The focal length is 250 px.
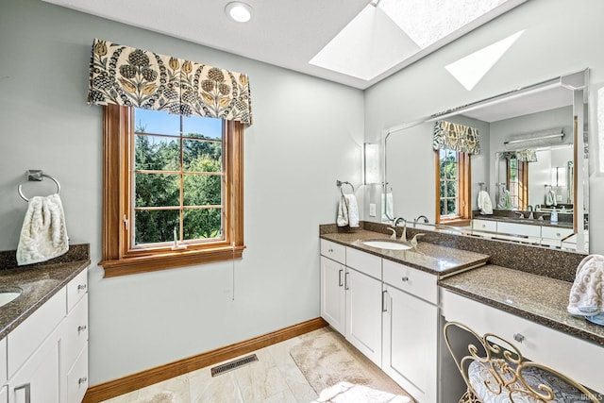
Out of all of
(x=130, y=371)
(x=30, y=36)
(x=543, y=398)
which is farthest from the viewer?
(x=130, y=371)

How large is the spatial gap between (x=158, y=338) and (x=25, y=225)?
1039 millimetres

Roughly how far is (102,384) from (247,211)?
1.44 meters

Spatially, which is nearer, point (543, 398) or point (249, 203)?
point (543, 398)

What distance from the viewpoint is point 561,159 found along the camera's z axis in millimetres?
1366

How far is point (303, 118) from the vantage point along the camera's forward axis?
7.41ft

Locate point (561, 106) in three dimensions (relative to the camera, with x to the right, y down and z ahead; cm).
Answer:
(140, -51, 134)

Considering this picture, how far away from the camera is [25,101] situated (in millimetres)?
1407

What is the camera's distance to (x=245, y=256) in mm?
2031

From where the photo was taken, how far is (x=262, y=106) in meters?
2.07

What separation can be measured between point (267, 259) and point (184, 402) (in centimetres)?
105

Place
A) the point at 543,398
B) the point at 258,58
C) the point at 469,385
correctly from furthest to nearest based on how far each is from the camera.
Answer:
the point at 258,58 > the point at 469,385 > the point at 543,398

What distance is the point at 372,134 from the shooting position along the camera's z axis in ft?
8.36

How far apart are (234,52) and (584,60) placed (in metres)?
2.11

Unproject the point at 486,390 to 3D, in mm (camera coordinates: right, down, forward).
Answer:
(777, 795, 1049)

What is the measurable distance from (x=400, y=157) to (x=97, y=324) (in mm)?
2602

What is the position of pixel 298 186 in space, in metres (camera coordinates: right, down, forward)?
(-0.03, -0.14, 2.26)

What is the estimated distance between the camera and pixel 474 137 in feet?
5.76

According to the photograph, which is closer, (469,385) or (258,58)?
(469,385)

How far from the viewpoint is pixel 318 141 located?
92.4 inches

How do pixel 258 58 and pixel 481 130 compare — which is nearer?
pixel 481 130

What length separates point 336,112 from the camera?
2.46 metres

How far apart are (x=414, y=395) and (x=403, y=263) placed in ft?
2.49
